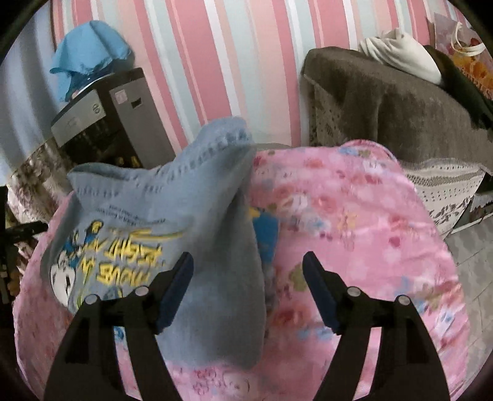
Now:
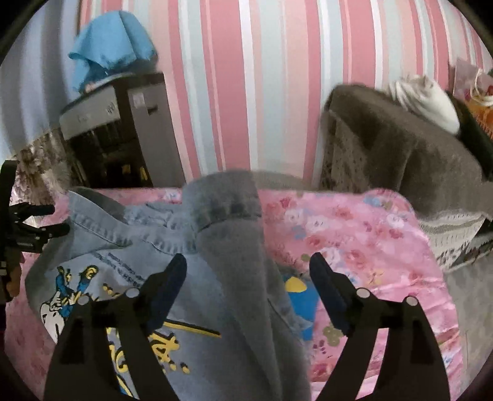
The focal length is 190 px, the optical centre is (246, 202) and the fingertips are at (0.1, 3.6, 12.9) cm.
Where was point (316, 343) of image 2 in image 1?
[281, 288]
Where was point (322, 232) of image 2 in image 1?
[291, 182]
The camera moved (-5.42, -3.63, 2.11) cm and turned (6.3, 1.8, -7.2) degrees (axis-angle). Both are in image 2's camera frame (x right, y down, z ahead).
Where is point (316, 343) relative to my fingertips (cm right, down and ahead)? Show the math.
In image 1: (281, 288)
Lens distortion: too large to triangulate
Estimated depth: about 14.6 cm
Right of the camera: about 7.2 cm
Down from the camera: about 14.4 cm
Offset = (right, down, depth) - fingertips = (7.2, 14.4, 14.6) - (0.1, 3.6, 12.9) = (7.1, 10.8, 1.7) cm
Is that point where the fingertips would close? no
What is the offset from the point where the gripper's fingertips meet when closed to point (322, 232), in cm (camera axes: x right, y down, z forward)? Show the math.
In image 1: (291, 182)
Lens distortion: too large to triangulate
Estimated depth: about 26.8 cm
Right of the camera: about 11.5 cm
Down from the camera: about 4.5 cm
Offset = (right, down, depth) - fingertips = (11.5, 4.5, 26.8) - (0.1, 3.6, 12.9) = (11.4, 0.9, 13.9) cm
Is that point where the fingertips would close? no
